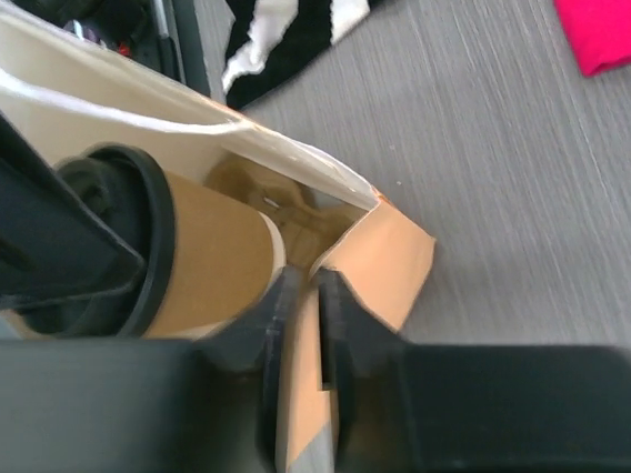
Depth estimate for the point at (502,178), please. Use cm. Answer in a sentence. In camera coordinates, the point at (502,178) has a depth of 37.4 centimeters.
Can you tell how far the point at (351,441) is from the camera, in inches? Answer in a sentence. Looking through the camera, the point at (351,441) is about 2.4 inches away.
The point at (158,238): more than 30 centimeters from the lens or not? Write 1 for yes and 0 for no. 0
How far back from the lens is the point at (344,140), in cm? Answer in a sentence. Seen from the camera, the point at (344,140) lies at a depth of 42.1 centimeters.
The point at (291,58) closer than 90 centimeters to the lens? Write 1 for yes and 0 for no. 1
